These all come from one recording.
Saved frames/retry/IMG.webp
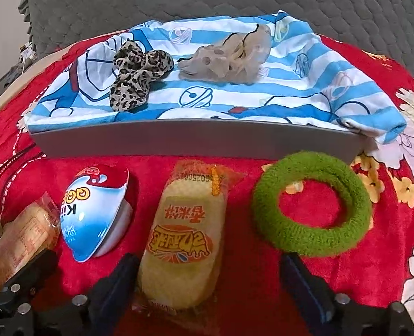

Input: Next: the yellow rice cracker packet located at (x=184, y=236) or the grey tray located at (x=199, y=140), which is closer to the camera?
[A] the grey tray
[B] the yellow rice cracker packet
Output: B
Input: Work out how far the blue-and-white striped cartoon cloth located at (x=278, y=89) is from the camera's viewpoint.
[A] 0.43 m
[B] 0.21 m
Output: B
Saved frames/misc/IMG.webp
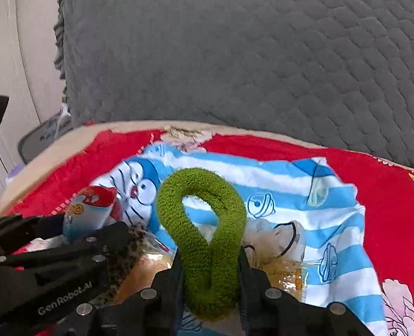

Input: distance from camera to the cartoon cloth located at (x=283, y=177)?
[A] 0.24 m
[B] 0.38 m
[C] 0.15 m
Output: A
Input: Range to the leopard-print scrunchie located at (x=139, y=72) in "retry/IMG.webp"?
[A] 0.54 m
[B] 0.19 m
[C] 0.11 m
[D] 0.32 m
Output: B
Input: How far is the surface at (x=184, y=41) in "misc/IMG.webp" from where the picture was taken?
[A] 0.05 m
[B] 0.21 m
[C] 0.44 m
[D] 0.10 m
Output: C
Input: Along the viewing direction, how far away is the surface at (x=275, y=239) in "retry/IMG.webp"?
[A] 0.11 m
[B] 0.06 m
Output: A
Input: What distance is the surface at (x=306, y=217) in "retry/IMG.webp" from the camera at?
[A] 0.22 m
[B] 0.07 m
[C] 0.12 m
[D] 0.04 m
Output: C
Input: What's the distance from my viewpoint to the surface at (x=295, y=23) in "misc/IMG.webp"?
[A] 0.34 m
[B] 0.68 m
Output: A
